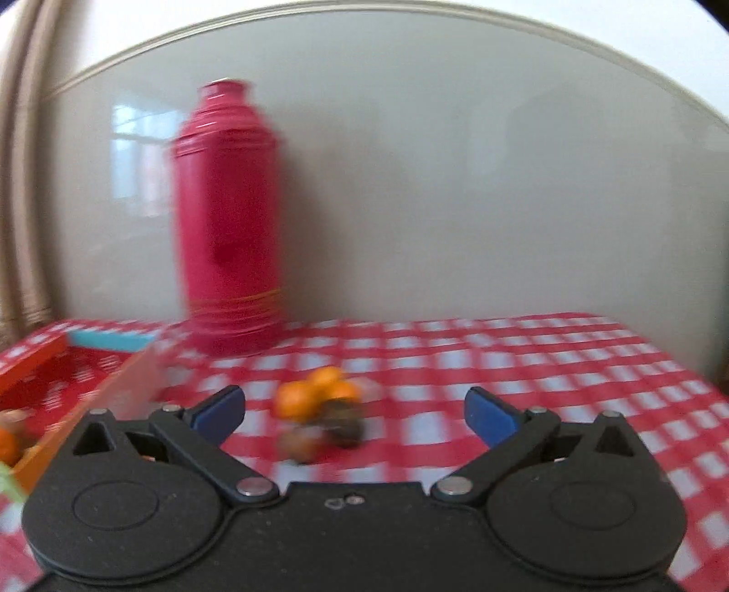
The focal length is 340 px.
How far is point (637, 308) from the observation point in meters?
0.522

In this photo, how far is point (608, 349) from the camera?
390 mm

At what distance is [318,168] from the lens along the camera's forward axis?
47.9 cm

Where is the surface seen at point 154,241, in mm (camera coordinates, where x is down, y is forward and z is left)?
(-121, 518, 355)

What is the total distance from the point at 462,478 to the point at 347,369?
1.073ft

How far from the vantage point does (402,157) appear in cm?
47.0

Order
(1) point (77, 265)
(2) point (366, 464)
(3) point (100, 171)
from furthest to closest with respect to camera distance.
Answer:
(1) point (77, 265) → (3) point (100, 171) → (2) point (366, 464)

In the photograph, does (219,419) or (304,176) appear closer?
(219,419)

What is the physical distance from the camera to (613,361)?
35.6 cm

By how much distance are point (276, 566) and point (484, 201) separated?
1.757 ft

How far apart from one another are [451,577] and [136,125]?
27.25 inches

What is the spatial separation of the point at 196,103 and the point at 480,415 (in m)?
0.594

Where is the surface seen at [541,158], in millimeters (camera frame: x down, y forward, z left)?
(-247, 456, -305)

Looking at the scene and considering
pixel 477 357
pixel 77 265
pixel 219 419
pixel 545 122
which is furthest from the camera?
pixel 77 265

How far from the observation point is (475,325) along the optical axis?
49.3 centimetres

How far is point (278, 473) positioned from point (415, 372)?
194 millimetres

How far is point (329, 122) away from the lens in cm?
45.6

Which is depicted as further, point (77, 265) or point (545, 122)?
point (77, 265)

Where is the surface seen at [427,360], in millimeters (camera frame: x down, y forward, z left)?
(60, 390, -85)

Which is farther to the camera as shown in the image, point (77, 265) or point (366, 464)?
point (77, 265)

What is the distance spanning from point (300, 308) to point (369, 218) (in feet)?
0.591

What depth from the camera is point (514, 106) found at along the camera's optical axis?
17.01 inches

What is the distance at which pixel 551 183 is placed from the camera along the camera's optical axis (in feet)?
1.533
